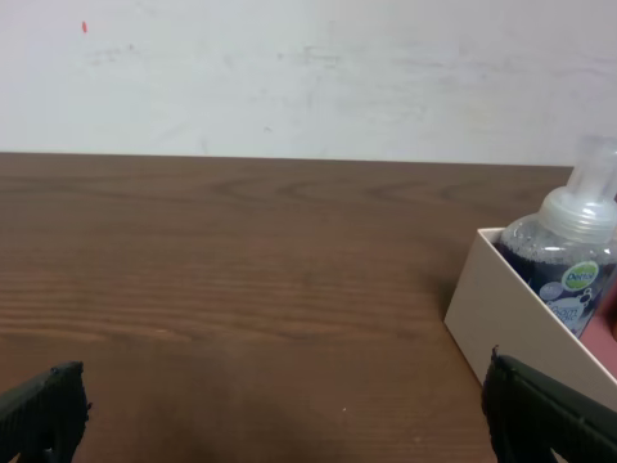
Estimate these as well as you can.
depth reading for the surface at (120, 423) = 10 inches.
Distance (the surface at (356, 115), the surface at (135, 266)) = 15 inches.
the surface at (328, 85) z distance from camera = 22 inches.
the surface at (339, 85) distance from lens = 22 inches.
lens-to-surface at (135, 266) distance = 15 inches.
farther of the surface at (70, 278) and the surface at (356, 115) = The surface at (356, 115).
